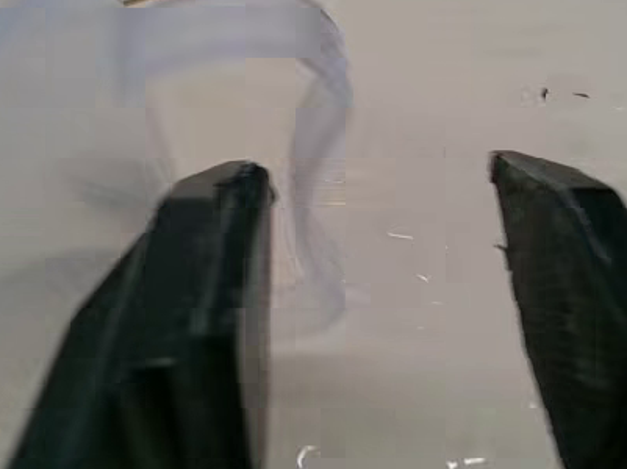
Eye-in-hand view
What's the depth to the point at (154, 243)? Answer: 66 mm
does the camera sit more than 60 mm from the point at (243, 194) Answer: yes
Find the distance between the point at (263, 430) and the camera. Answer: 69 mm
The point at (596, 382) is less than 120 mm from camera, true? Answer: yes
What depth would a depth sensor at the camera report for the point at (551, 83)? Answer: 176 mm
how far away is the point at (243, 194) from the point at (263, 430) Answer: 26 mm
What's the length of the vector from the point at (624, 405) to the point at (154, 243)? Answer: 50 mm
